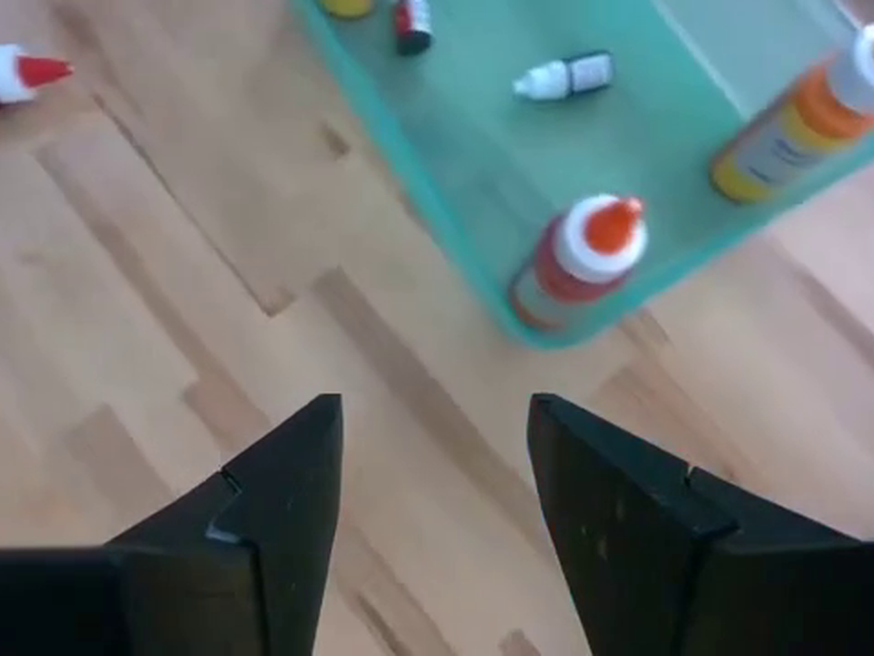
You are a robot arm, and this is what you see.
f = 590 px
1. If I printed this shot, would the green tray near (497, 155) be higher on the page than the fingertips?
Yes.
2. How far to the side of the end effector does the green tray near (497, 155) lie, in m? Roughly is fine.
0.04 m to the right.
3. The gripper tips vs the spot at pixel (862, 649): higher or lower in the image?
Higher.
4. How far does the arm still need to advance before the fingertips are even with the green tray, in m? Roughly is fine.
About 0.22 m.
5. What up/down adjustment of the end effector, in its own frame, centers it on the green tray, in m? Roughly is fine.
0.03 m up.
